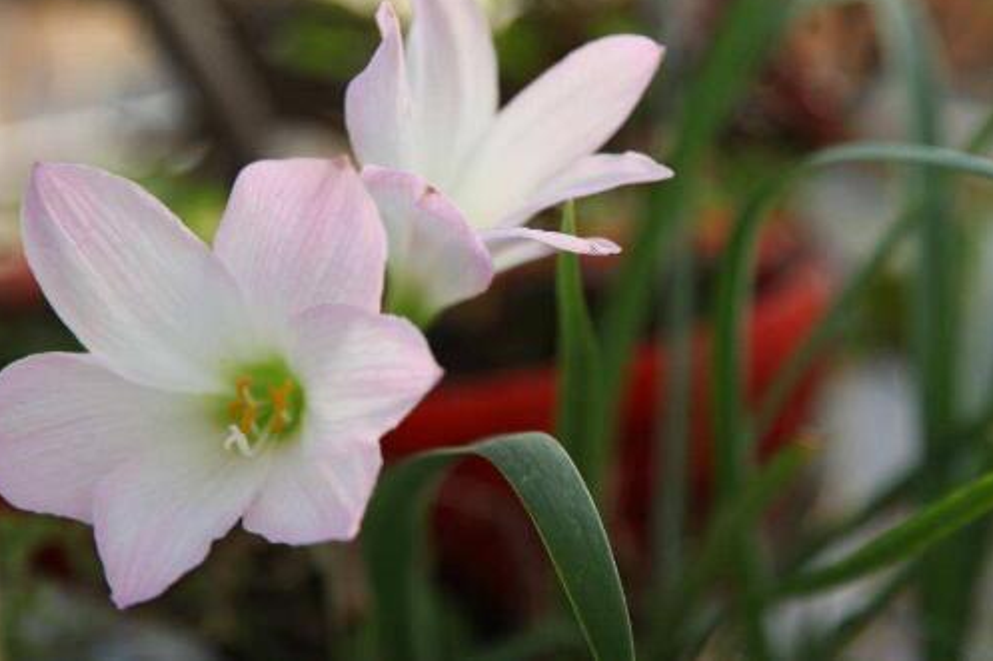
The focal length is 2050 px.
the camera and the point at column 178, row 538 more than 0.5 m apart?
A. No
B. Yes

A. No

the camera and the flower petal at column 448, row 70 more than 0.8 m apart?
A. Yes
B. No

B. No

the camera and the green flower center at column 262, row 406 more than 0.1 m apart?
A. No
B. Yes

B. Yes

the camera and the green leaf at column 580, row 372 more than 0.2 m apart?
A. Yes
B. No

A. Yes

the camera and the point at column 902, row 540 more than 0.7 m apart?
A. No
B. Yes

A. No

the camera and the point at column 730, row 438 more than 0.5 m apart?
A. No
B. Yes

A. No

